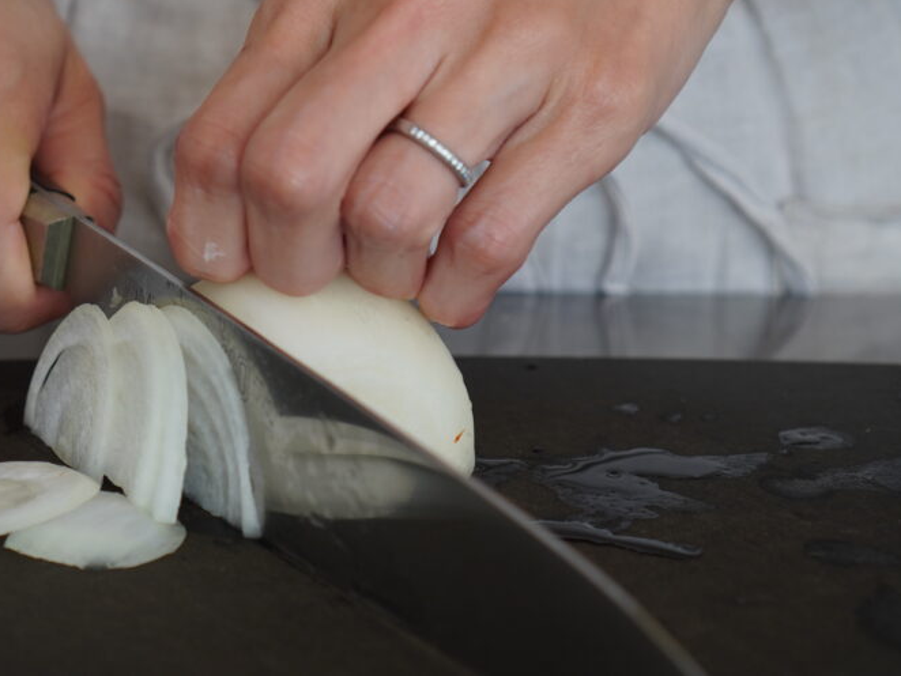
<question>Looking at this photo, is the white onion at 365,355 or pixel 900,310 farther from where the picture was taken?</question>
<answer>pixel 900,310</answer>
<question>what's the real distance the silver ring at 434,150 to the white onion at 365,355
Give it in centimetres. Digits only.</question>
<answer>5.4</answer>
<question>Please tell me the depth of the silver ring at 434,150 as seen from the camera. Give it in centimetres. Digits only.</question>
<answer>41.4</answer>
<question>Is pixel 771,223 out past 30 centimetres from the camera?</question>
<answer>Yes</answer>
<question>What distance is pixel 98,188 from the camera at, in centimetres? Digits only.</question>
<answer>50.9</answer>
